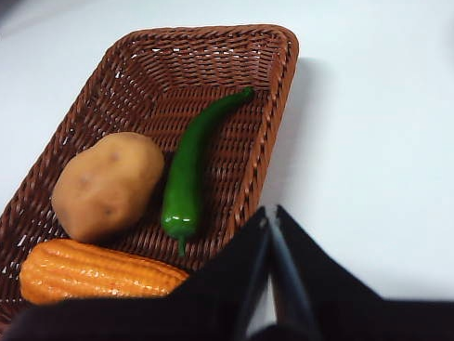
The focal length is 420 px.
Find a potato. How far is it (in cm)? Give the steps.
Position in the image: (103, 188)
Edge pixels: (86, 150), (134, 223)
Apparent size = sqrt((134 - 86)**2 + (223 - 150)**2) = 87 px
Real size ~ 6.8 cm
Distance = focal length * real size / apparent size = 420 * 6.8 / 87 = 32.8 cm
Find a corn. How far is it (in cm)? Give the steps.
Position in the image: (62, 268)
Edge pixels: (21, 273), (166, 263)
Apparent size = sqrt((166 - 21)**2 + (273 - 263)**2) = 145 px
Real size ~ 9.8 cm
Distance = focal length * real size / apparent size = 420 * 9.8 / 145 = 28.4 cm
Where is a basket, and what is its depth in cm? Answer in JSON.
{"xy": [155, 79], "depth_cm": 44.3}
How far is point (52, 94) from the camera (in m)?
0.509
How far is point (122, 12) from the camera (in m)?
0.591
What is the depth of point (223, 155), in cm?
37.2
